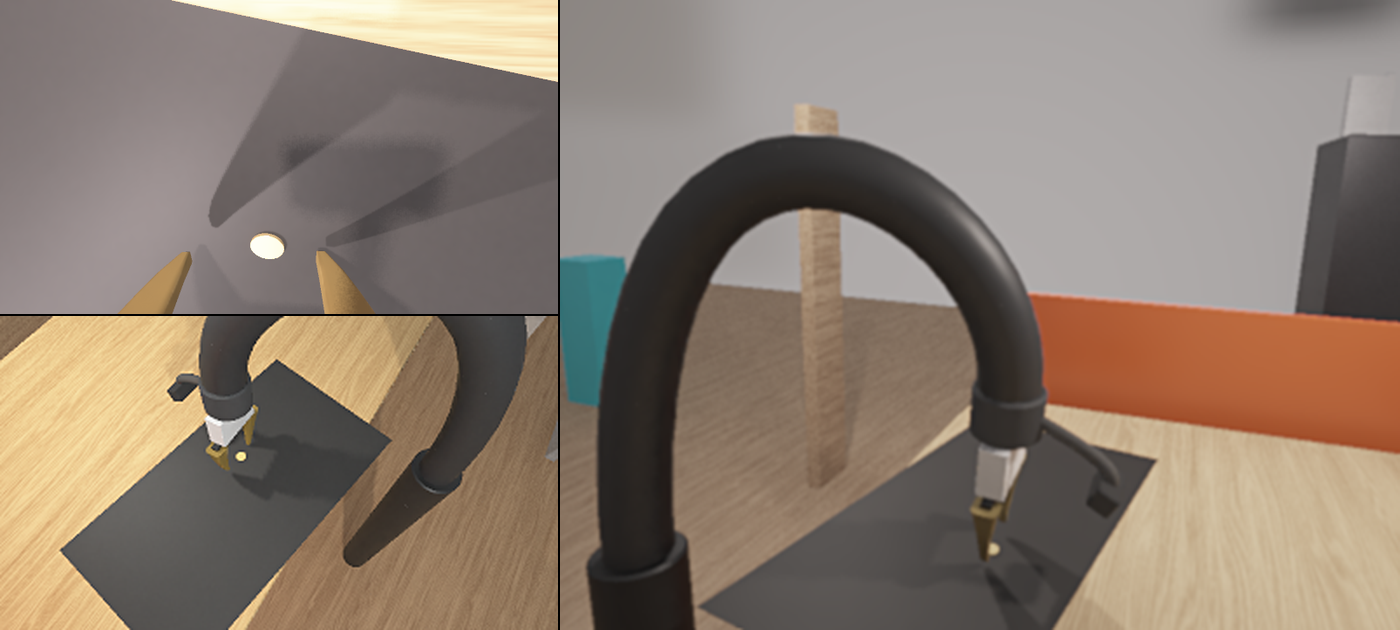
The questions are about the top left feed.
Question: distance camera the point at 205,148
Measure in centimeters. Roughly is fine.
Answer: approximately 11cm

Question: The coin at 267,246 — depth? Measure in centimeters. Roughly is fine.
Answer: approximately 13cm

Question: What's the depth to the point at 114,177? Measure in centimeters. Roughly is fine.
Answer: approximately 13cm

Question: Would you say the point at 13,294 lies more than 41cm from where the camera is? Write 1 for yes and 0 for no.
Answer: 0

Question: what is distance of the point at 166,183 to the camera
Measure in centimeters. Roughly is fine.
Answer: approximately 12cm

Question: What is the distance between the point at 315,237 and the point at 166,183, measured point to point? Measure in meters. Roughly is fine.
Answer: approximately 0.08m

